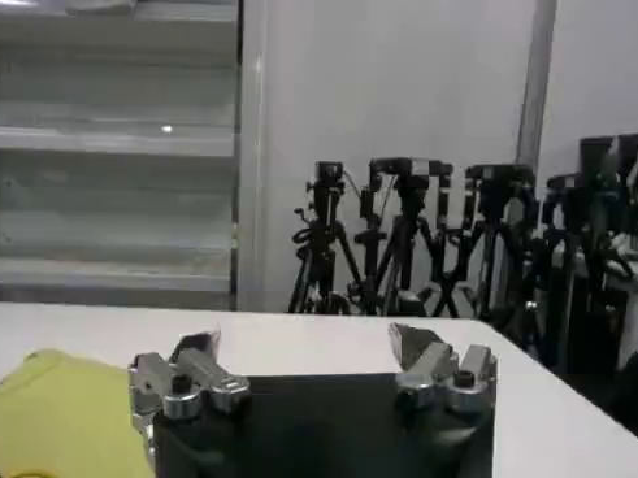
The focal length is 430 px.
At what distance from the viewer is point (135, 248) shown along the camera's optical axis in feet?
4.743

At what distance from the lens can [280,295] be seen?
1.714m

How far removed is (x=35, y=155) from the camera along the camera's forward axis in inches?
56.14

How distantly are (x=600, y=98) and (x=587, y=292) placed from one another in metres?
0.924

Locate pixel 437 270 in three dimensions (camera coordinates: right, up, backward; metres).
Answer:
(0.381, -0.104, -1.413)

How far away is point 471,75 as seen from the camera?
1711 mm

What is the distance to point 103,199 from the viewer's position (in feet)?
4.792

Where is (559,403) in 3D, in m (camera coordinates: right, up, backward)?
(0.263, -0.180, -0.476)

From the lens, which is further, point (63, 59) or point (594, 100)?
point (594, 100)

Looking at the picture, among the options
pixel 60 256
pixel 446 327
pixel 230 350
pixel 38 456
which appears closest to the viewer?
pixel 38 456

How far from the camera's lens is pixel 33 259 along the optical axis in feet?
4.101

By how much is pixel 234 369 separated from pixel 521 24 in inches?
70.23

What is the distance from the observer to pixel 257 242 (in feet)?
5.516

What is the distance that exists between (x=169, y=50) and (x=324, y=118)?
23.71 inches

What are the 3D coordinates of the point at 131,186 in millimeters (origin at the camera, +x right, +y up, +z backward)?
(-649, 182, -1462)

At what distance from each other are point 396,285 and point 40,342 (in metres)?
1.004

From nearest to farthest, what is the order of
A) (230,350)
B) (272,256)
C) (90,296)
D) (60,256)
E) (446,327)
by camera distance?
(230,350), (446,327), (60,256), (90,296), (272,256)

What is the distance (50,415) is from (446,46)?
1.755 m

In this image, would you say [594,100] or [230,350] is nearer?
[230,350]

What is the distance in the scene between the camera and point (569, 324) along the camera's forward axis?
51.04 inches

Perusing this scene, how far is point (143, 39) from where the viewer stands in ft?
4.266

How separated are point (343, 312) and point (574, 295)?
2.296ft

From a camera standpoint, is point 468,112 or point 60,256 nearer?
point 60,256
